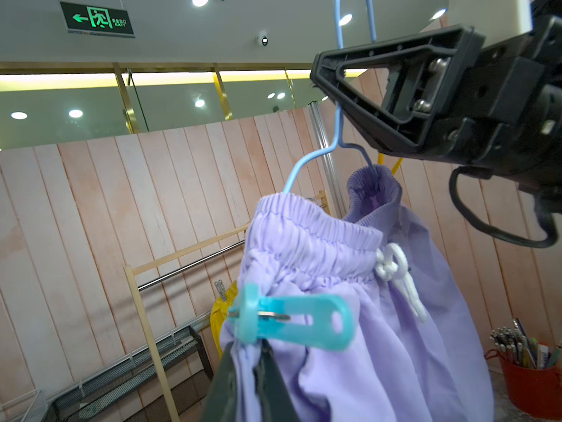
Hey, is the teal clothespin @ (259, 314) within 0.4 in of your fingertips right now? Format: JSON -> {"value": false}
